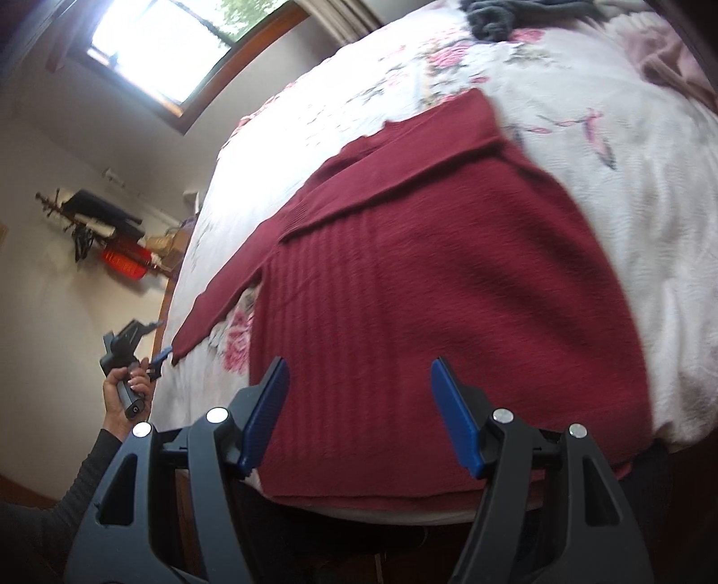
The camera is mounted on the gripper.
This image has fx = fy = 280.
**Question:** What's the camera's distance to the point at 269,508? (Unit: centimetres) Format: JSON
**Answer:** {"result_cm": 33.0}

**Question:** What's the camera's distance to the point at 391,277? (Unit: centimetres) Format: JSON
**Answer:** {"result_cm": 33.1}

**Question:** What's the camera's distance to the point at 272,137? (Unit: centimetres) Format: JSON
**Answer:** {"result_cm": 92.4}

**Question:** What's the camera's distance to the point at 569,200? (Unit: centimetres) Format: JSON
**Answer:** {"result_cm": 22.3}

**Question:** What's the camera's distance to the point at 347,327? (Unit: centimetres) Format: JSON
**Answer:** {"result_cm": 34.1}

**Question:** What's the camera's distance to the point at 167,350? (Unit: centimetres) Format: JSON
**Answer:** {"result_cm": 50.4}

